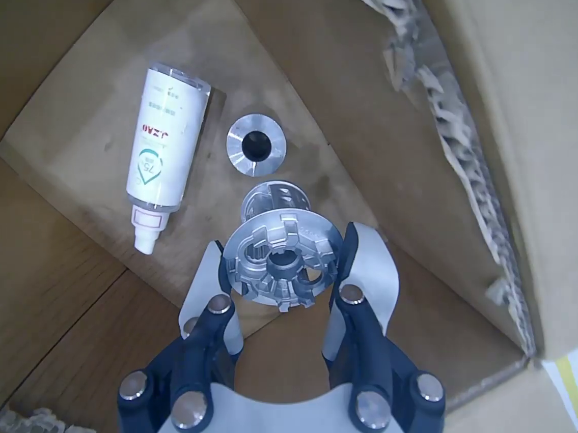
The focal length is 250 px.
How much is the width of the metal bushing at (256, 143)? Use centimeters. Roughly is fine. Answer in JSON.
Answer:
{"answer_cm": 5}
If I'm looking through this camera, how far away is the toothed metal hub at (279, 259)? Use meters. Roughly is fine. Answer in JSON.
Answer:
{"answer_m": 0.12}
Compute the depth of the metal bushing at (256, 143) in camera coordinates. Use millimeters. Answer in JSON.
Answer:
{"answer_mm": 197}
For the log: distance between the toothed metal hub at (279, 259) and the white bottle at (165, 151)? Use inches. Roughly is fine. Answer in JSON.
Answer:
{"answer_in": 5}
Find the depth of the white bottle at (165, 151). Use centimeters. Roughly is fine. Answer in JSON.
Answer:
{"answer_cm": 17}
